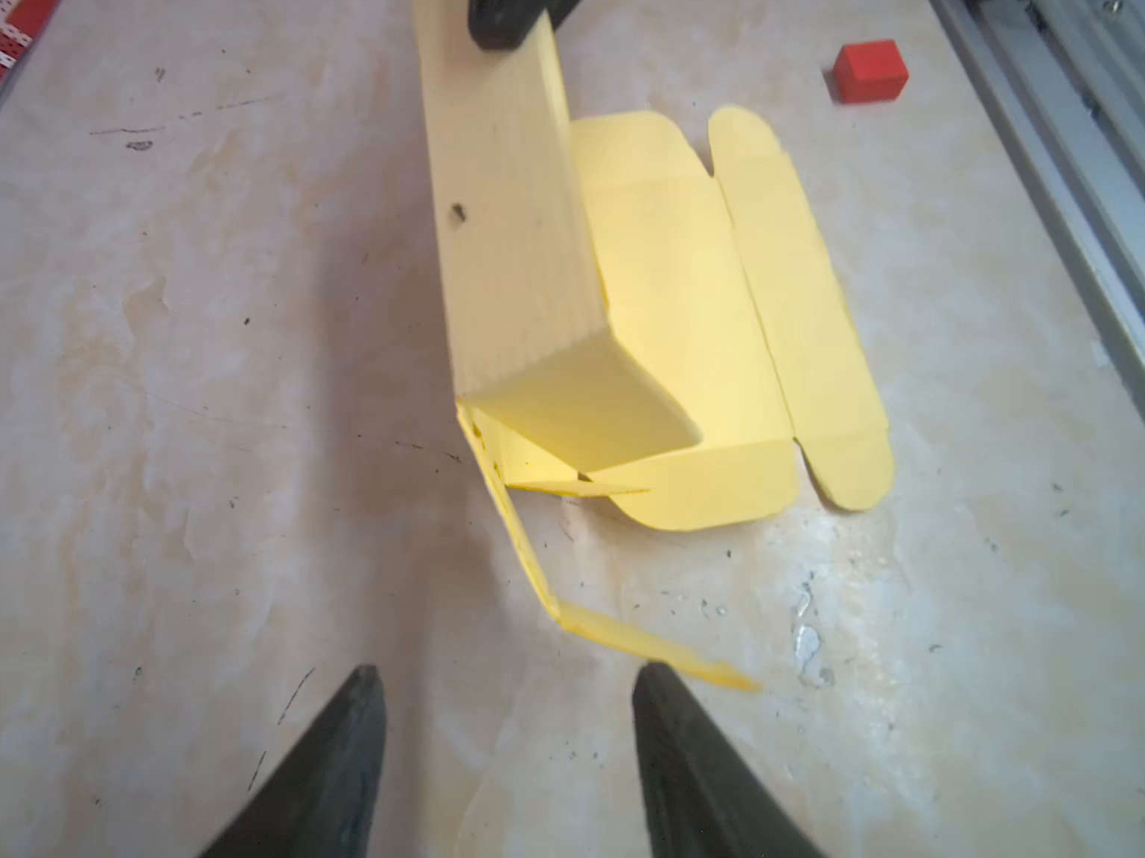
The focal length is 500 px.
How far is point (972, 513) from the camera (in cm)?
21.1
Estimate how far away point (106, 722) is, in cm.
22.3
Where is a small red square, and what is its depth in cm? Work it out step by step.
Pixel: (870, 71)
Edges: (867, 43), (873, 100)
Span in the image = √((873 - 867)² + (100 - 43)²) = 57 px
Actual span ≈ 3.3 cm
Depth = focal length · actual span / span in the image = 500 · 3.3 / 57 = 28.9 cm
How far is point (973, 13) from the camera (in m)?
0.322
